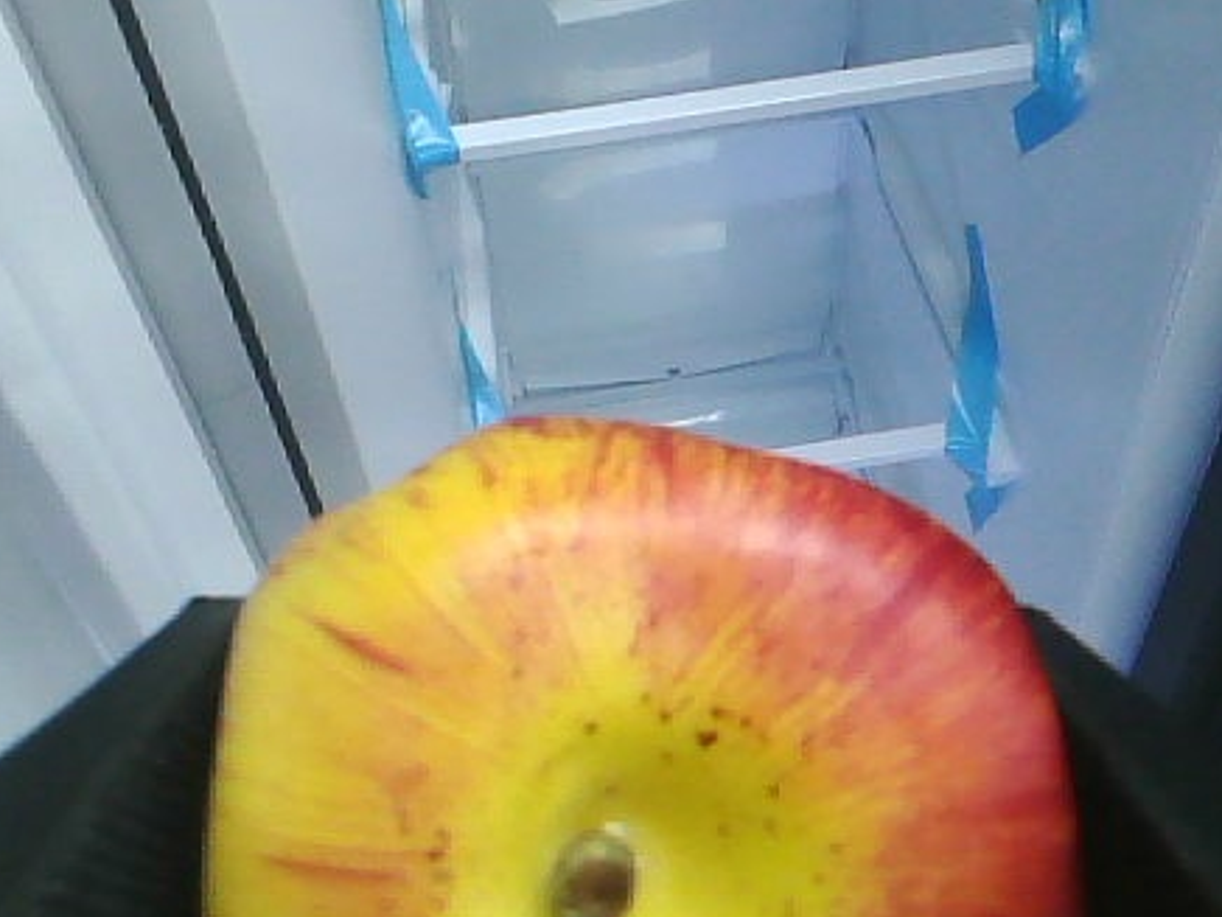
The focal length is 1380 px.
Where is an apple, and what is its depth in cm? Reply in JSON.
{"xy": [643, 744], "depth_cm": 9.0}
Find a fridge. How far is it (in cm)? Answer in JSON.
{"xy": [312, 99], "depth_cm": 45.6}
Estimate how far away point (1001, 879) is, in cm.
8.8
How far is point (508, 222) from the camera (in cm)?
104.0
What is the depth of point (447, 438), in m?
0.675
